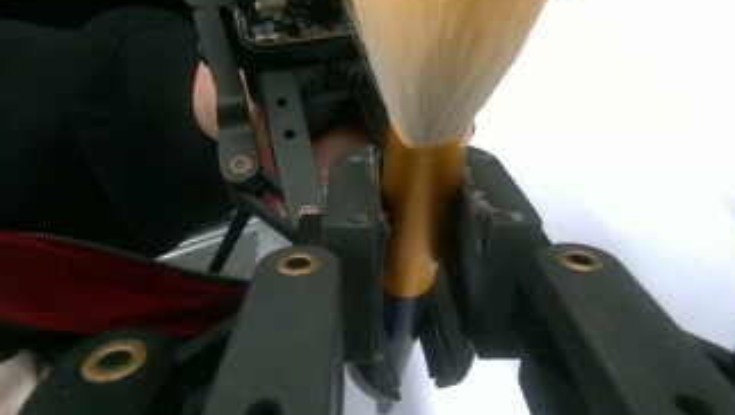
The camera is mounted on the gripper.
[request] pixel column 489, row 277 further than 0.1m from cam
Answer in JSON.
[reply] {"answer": false}
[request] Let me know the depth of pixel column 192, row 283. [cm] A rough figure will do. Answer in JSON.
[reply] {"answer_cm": 32}
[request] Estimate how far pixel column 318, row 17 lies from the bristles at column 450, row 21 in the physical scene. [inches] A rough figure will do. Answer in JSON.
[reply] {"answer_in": 3}
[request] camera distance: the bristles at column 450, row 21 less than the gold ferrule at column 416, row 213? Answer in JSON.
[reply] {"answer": true}
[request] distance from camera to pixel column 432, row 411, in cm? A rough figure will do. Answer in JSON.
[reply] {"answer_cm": 22}
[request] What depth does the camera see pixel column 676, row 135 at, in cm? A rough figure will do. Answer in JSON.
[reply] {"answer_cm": 29}
